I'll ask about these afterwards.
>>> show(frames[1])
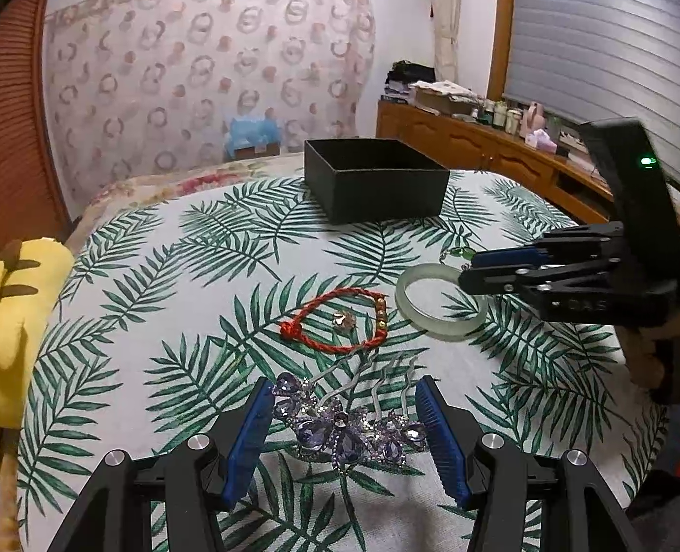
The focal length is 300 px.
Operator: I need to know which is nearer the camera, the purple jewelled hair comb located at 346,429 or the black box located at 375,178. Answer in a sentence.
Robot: The purple jewelled hair comb is nearer.
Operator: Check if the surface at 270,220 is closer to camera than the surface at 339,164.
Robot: yep
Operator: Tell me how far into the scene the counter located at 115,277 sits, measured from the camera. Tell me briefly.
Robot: Maybe 8.8 inches.
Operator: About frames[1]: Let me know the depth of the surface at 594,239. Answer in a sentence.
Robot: Its depth is about 6.1 inches.
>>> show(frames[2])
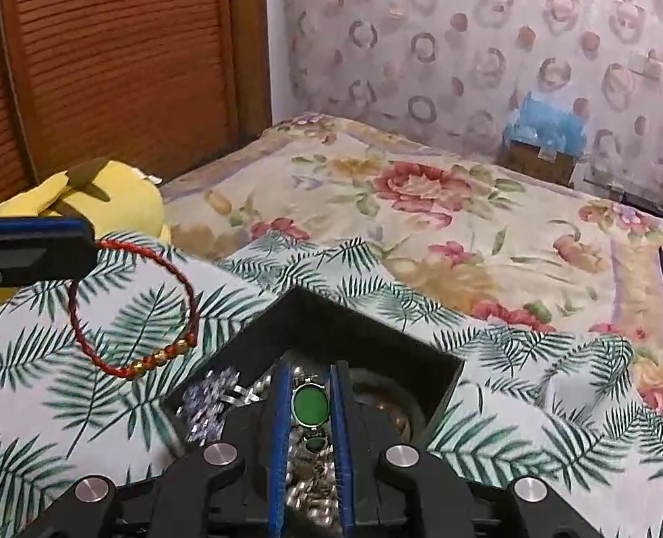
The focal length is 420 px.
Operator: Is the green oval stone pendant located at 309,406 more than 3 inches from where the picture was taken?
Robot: yep
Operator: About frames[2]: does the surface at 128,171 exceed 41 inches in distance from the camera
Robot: nope
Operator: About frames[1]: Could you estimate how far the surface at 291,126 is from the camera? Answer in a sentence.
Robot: That's 78.8 inches.
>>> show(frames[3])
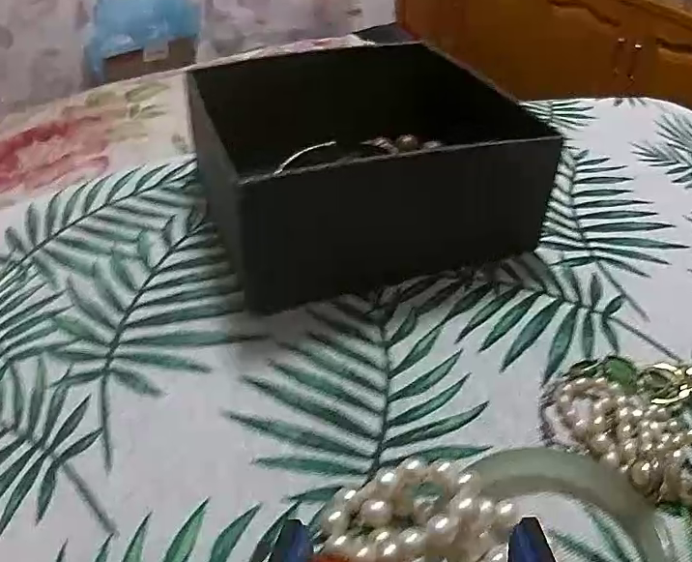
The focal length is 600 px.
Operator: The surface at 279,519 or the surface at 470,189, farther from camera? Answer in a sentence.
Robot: That's the surface at 470,189.
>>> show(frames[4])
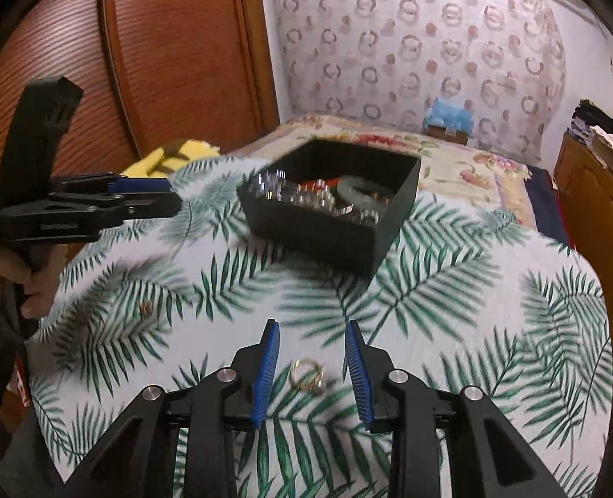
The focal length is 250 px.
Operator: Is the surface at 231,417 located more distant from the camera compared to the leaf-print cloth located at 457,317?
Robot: nope
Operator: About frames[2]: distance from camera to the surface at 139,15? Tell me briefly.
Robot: 33.2 inches.
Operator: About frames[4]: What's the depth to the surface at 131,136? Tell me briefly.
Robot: About 28.0 inches.
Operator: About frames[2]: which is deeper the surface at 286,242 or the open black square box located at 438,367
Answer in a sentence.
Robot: The surface at 286,242 is farther.
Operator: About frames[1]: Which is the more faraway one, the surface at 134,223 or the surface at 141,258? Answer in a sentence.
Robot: It's the surface at 134,223.
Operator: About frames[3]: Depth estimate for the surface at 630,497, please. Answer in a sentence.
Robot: The camera is 6.1 inches from the surface at 630,497.
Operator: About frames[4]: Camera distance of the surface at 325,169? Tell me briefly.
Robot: Depth: 11.4 inches.
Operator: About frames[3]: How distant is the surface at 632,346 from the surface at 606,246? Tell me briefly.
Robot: Roughly 2.6 inches.
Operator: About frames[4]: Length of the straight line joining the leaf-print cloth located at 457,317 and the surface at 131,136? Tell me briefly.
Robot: Close to 41.7 inches.
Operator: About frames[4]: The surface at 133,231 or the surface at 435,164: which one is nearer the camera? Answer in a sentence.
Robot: The surface at 133,231 is nearer the lens.
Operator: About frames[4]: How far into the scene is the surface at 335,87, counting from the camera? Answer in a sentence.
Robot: It's 71.5 inches away.
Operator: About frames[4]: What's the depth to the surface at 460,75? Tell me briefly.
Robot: Roughly 49.9 inches.
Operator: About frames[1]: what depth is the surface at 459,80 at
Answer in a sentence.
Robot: I'd estimate 71.1 inches.
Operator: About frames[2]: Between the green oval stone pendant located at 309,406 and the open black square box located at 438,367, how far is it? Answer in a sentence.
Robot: My estimate is 5.6 inches.
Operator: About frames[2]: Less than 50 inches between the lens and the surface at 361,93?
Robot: nope
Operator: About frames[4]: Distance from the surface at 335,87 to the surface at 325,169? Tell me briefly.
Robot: approx 78.8 inches
